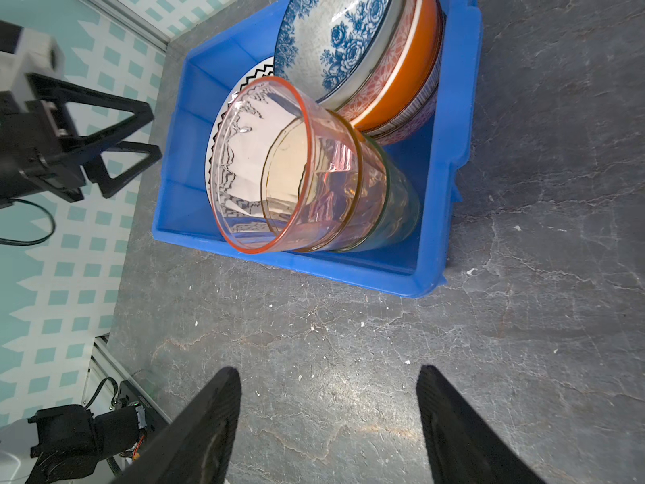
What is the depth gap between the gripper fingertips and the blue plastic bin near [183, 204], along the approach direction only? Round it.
It's 0.30 metres.
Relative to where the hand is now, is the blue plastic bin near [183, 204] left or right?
Left!
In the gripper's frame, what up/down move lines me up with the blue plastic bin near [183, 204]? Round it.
Shift 0.05 metres down.
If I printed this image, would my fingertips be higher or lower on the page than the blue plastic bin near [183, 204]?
In the image, the fingertips appear lower than the blue plastic bin near [183, 204].
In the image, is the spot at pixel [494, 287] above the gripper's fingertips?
Yes.
